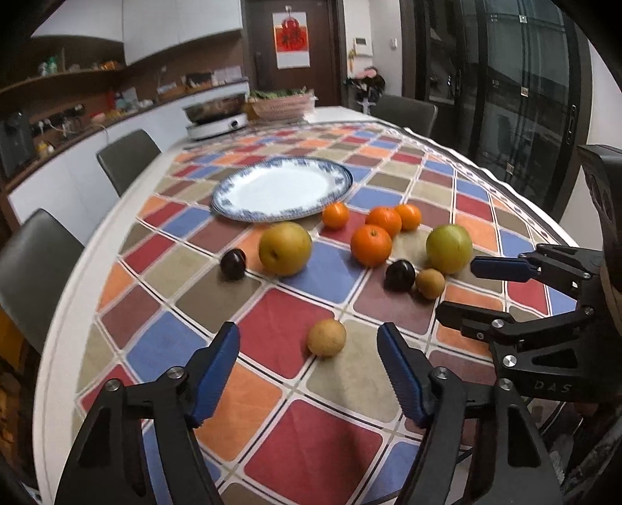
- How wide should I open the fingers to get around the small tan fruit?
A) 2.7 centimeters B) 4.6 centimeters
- A
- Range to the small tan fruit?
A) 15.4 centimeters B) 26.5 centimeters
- A
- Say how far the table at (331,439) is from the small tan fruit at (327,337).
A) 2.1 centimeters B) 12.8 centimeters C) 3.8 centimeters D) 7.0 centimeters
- D
